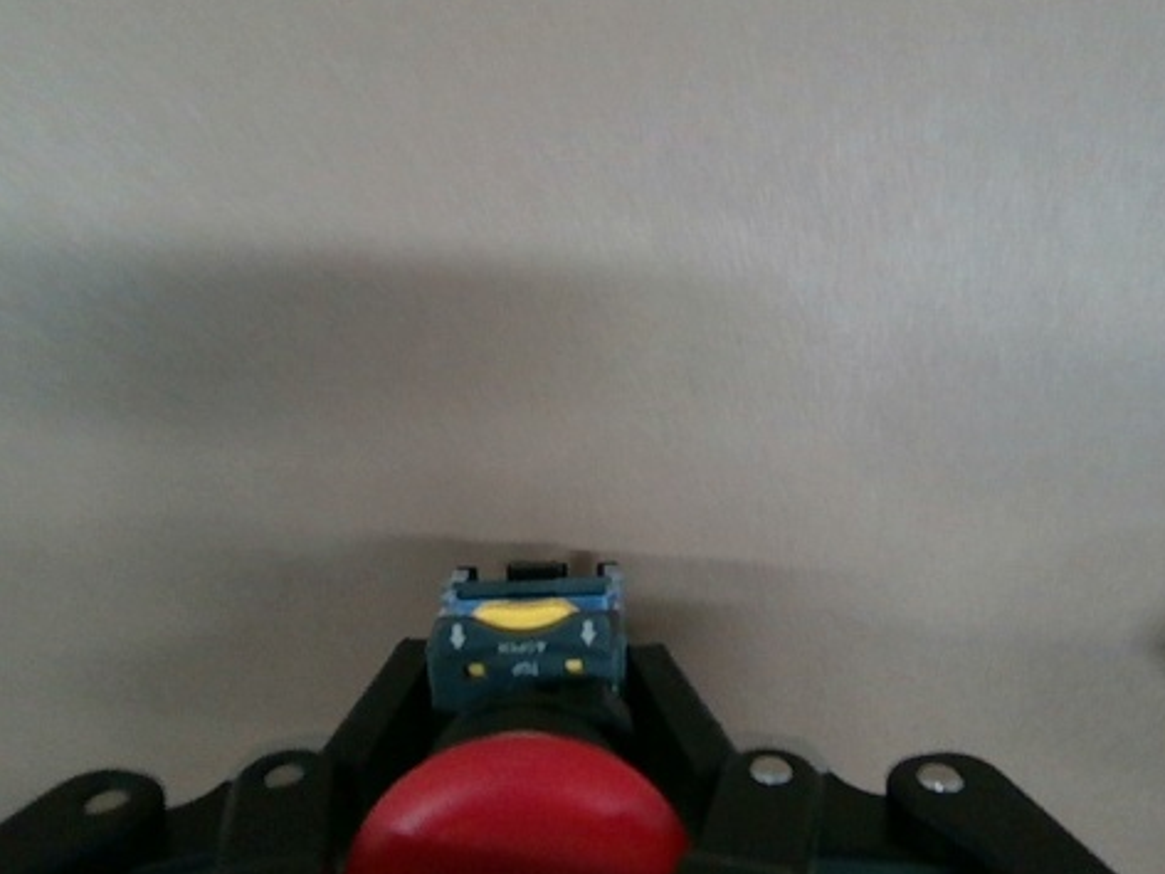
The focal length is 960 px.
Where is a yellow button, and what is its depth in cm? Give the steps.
Position in the image: (504, 615)
Edge pixels: (475, 617), (573, 613)
Size in the image = sqrt((573 - 475)^2 + (617 - 613)^2) = 98 px
Physical size ≈ 1.4 cm
Depth = focal length * physical size / size in the image = 960 * 1.4 / 98 = 13.7 cm
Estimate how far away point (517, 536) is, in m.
0.184
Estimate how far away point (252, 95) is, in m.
0.178
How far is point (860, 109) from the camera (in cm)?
18.0
